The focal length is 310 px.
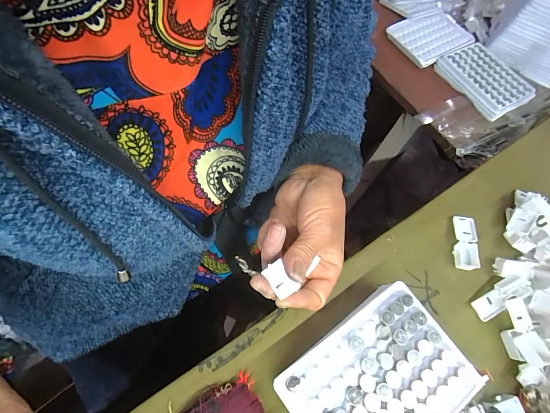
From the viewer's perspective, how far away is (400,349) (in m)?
0.24

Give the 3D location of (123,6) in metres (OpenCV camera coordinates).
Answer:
(-0.073, -0.097, 0.152)

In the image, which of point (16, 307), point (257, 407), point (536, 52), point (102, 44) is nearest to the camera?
point (102, 44)

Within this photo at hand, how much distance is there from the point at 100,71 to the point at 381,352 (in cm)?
26.5

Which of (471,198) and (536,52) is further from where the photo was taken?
(536,52)

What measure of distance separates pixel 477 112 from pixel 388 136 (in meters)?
0.16

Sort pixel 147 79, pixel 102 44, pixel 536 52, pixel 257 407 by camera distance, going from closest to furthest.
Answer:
1. pixel 102 44
2. pixel 147 79
3. pixel 257 407
4. pixel 536 52

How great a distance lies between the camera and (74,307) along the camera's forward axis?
315 millimetres

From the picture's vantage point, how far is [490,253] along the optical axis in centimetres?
31.5

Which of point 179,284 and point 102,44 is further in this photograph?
point 179,284

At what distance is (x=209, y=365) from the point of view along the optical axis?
0.803 ft

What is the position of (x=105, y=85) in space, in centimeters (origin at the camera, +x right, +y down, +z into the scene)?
(-9.9, -7.0, 18.2)

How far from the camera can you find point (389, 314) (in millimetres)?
246

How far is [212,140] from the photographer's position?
9.92 inches

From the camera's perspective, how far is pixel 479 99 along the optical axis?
0.47 meters

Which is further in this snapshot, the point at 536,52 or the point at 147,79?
the point at 536,52

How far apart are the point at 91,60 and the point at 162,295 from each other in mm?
256

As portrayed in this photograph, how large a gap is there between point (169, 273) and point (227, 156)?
141mm

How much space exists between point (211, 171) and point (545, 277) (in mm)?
325

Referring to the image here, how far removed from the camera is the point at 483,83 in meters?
0.48

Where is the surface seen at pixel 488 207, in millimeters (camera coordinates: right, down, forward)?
(239, 2, 349)

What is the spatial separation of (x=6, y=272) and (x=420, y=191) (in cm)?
110.9

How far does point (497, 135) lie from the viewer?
1.481 ft
